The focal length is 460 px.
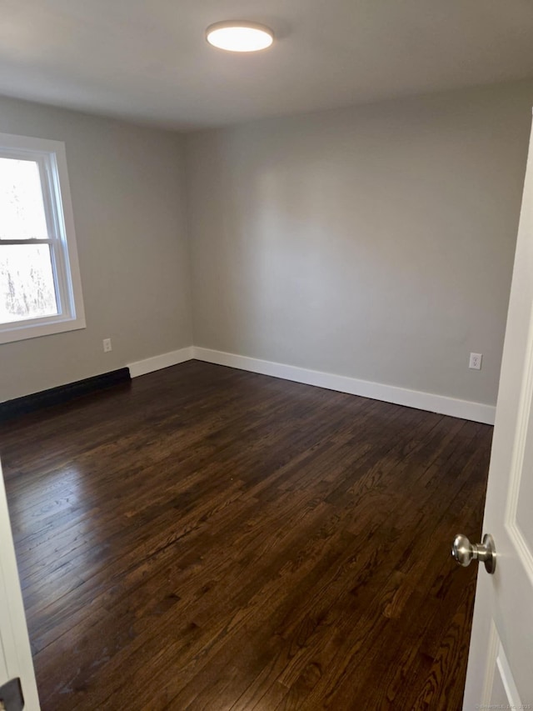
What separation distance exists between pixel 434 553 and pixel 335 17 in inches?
92.5

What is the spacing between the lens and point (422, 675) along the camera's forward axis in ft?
4.88

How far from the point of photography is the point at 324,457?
9.48 ft

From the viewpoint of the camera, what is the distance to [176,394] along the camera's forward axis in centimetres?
401

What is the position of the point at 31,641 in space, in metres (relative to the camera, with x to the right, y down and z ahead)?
(-0.84, 1.02, 1.64)

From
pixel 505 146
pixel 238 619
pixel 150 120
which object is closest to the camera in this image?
pixel 238 619

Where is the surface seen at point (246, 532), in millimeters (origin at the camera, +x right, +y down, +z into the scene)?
(-93, 843, 2191)

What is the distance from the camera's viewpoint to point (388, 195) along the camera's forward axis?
3443 millimetres

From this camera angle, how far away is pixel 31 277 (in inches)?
145

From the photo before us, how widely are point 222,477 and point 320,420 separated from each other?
1035 millimetres

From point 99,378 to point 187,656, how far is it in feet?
9.84

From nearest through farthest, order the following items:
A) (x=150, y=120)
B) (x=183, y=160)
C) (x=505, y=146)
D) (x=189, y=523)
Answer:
(x=189, y=523) < (x=505, y=146) < (x=150, y=120) < (x=183, y=160)

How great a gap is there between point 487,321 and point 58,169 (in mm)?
3427

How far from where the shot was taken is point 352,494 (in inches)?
98.3

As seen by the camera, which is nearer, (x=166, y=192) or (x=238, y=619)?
(x=238, y=619)

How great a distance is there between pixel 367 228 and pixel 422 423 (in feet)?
5.09

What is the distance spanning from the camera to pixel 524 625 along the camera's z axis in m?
0.65

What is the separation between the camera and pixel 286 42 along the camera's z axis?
7.28 feet

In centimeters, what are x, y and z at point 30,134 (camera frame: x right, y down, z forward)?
(-175, -164, 340)

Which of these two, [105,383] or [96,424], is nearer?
[96,424]

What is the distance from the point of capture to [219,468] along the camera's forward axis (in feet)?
9.10

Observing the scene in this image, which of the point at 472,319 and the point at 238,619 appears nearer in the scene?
the point at 238,619

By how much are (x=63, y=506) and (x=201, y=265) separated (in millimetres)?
2943
